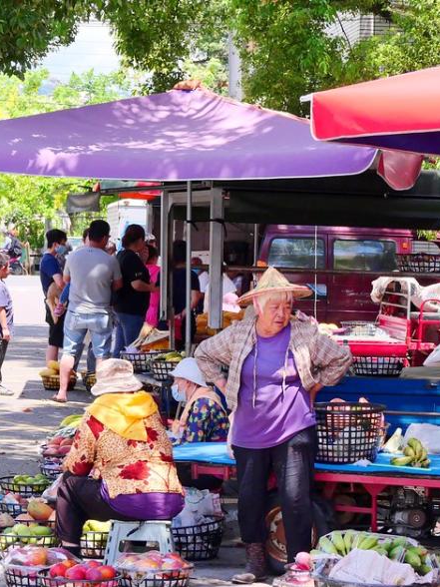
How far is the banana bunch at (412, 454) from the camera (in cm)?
811.7
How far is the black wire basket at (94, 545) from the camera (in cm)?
802.3
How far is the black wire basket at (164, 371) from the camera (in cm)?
1058.6
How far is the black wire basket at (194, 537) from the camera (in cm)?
847.7
